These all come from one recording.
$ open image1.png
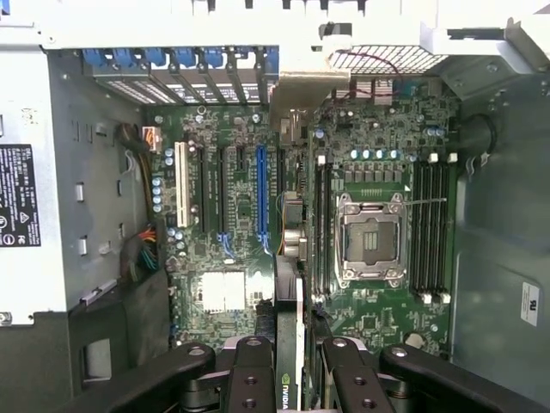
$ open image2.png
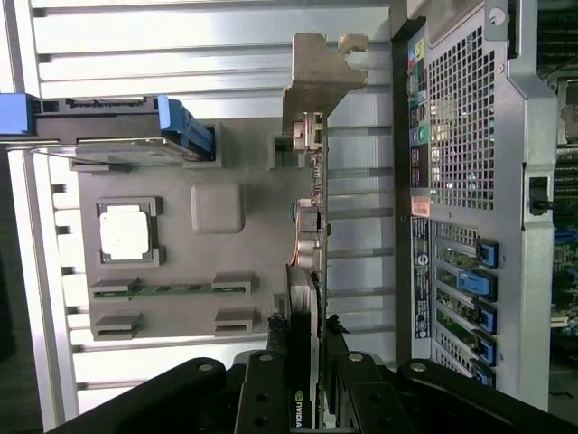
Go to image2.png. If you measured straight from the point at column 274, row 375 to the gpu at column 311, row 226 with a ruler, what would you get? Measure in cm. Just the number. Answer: 6.9
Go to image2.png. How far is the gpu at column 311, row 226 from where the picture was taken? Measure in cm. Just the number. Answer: 15.1
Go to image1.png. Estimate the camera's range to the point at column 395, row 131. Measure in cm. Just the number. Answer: 35.1
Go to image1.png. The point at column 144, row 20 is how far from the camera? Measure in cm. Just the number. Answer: 19.6
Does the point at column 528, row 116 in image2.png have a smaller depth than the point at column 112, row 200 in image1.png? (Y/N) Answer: Y
